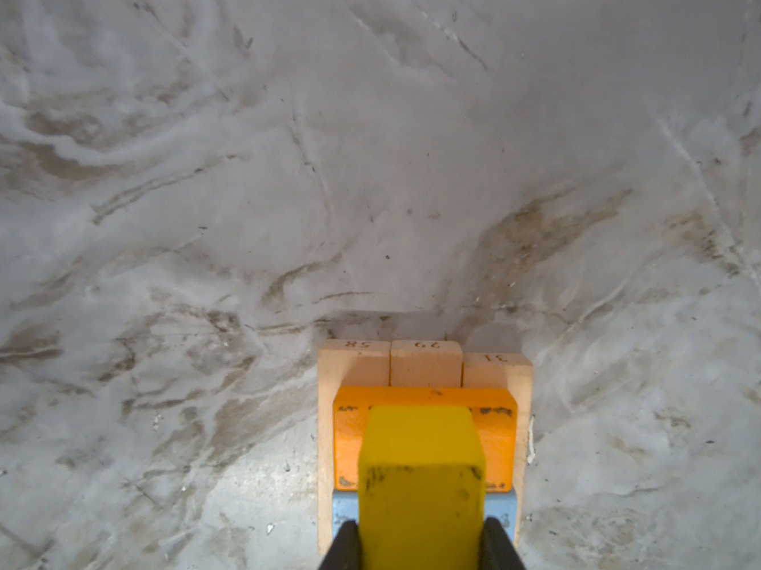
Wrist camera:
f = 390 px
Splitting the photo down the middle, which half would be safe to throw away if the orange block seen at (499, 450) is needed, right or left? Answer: Left
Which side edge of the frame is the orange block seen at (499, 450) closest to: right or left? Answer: Right
